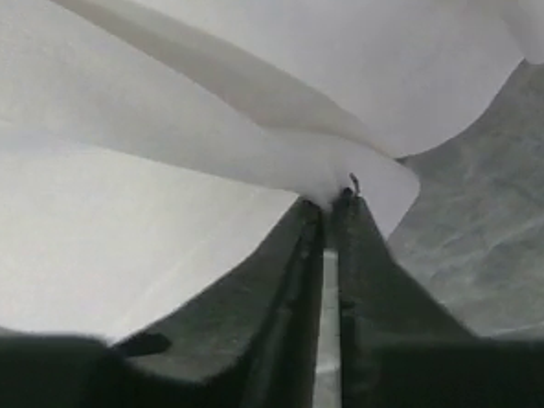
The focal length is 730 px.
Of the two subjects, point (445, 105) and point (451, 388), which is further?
point (445, 105)

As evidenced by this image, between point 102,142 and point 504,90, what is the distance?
84mm

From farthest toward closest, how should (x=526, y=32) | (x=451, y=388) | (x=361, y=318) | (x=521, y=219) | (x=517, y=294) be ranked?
1. (x=517, y=294)
2. (x=521, y=219)
3. (x=526, y=32)
4. (x=361, y=318)
5. (x=451, y=388)

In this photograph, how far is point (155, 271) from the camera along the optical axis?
18.2cm

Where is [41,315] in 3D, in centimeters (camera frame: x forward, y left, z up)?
(19.5, 5.8, -2.7)

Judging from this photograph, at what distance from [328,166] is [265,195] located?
16 millimetres

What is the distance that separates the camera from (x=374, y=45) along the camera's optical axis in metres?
0.133

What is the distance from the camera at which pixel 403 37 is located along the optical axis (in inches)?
5.25

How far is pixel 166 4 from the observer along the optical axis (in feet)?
0.409

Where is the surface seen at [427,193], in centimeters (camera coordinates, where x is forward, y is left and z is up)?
(17.3, -3.8, 0.2)

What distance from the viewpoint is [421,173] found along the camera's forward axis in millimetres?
166

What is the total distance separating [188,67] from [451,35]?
5.1 cm

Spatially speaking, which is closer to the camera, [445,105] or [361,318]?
[361,318]

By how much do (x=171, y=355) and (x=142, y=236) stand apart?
101mm

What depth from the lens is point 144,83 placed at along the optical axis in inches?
5.41

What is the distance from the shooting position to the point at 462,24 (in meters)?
0.134

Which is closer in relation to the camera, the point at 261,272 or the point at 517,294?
the point at 261,272

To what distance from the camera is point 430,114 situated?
0.150m

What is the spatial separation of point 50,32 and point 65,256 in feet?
0.214

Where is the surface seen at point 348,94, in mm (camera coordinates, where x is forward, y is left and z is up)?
(142, -15, 22)

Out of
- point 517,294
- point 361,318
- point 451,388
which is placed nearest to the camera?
point 451,388

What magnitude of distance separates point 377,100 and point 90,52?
5.6 centimetres

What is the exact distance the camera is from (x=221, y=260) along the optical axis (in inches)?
7.04
